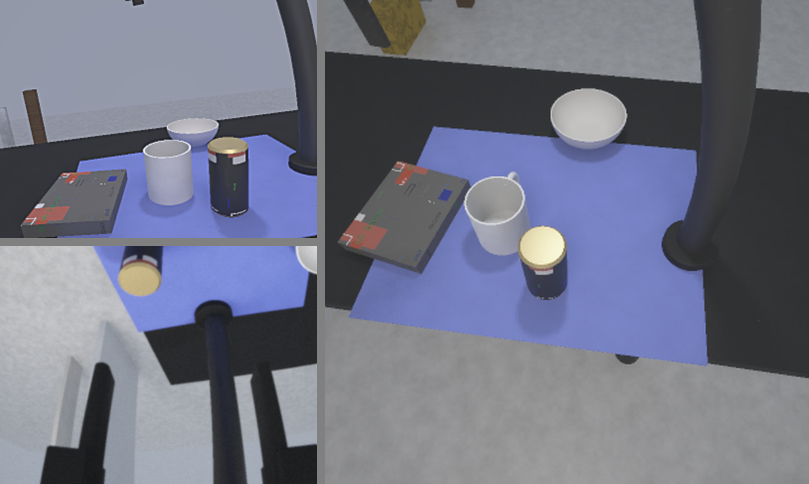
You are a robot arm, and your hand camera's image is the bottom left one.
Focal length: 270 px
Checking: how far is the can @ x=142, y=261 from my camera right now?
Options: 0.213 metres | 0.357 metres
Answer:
0.357 metres
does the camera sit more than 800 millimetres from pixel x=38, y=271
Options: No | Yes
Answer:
Yes
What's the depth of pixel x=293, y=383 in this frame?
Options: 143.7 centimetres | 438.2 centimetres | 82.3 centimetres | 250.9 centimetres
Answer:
250.9 centimetres
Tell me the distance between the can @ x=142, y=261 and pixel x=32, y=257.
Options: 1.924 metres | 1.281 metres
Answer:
1.281 metres
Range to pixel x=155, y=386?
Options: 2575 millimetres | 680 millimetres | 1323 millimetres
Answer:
2575 millimetres
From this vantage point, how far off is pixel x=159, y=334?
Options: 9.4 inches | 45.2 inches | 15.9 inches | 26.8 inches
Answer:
26.8 inches
